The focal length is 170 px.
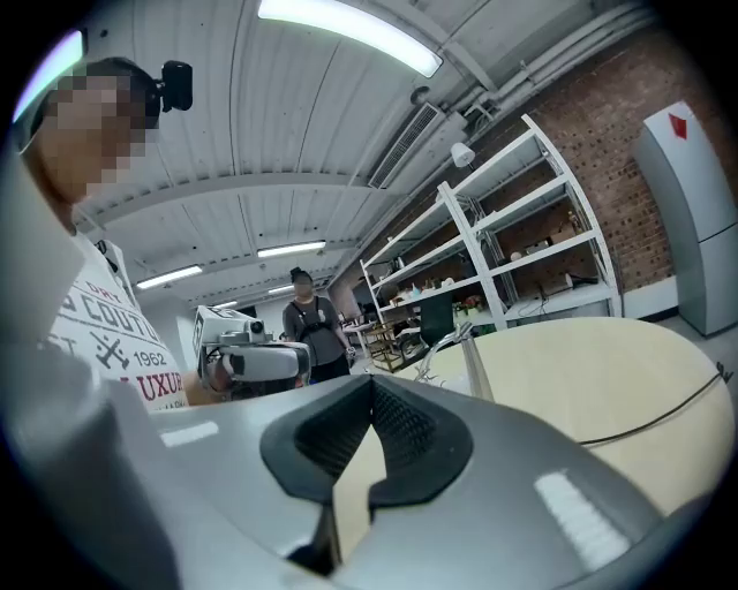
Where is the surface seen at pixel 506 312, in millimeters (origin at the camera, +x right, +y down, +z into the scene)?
(1207, 188, 1340)

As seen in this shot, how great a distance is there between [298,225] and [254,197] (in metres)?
0.991

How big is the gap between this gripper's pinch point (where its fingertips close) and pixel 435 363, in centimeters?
74.7

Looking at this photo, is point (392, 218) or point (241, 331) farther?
point (392, 218)

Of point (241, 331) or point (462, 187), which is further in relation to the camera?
point (462, 187)

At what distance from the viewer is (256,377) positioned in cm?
15.6

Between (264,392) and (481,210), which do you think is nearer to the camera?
(264,392)

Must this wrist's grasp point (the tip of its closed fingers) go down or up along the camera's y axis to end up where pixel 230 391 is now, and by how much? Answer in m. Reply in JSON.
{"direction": "down", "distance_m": 0.066}

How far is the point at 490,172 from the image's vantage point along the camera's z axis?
3.829ft

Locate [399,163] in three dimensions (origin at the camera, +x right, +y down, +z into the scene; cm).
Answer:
(30.5, -150.5, 173.8)

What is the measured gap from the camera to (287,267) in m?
4.264

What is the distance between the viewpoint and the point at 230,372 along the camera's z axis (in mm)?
155

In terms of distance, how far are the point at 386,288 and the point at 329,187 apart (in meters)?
1.989

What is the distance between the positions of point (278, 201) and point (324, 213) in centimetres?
83.9

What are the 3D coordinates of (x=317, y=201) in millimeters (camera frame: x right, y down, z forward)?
(-838, -1375, 2376)

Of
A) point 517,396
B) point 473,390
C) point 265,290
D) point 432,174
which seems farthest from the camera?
point 265,290

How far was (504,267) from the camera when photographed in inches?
49.12

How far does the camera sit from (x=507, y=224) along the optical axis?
1.514 metres

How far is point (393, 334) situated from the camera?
2.736 metres

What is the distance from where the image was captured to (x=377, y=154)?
6.109ft

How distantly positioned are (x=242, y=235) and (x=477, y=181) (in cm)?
328.1

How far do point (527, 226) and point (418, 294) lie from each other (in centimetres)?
152.7

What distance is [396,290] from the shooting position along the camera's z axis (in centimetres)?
333.3

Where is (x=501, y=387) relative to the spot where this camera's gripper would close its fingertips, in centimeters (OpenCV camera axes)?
(36.8, 21.8, 28.3)

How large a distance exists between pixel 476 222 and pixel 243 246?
142.97 inches

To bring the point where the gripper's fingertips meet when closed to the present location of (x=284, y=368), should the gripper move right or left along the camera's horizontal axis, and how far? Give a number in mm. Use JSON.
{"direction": "left", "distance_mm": 84}

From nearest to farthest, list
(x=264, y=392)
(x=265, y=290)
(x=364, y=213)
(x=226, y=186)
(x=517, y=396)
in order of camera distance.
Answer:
(x=264, y=392), (x=517, y=396), (x=226, y=186), (x=364, y=213), (x=265, y=290)
